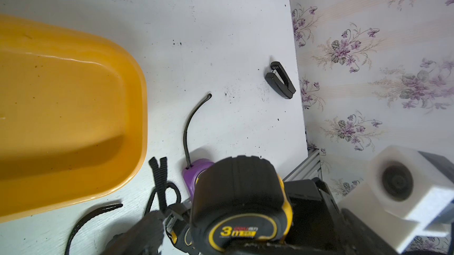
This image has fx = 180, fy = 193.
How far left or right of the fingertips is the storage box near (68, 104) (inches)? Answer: left by 8.8 inches
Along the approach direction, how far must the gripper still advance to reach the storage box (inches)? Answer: 5.5 inches
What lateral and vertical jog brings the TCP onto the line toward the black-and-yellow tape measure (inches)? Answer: left by 0.2 inches / up by 0.3 inches
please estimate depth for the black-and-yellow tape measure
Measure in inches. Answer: 3.7 inches
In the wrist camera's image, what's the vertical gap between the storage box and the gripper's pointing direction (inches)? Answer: up by 0.1 inches
